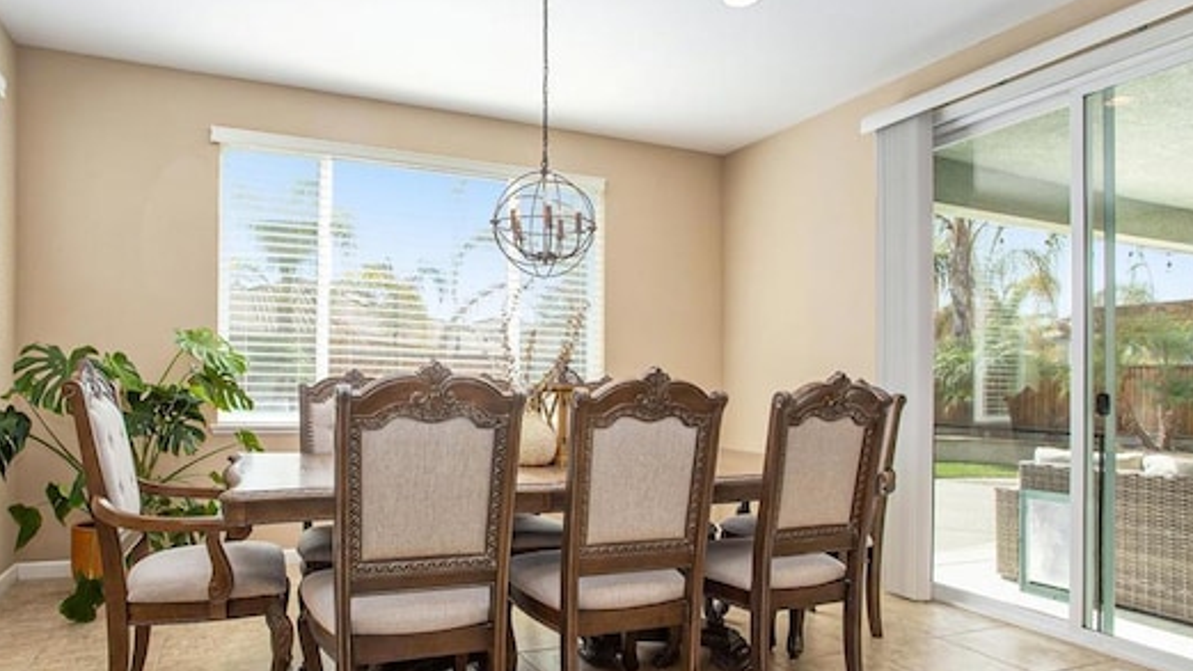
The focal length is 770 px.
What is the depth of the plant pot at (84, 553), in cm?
344.3
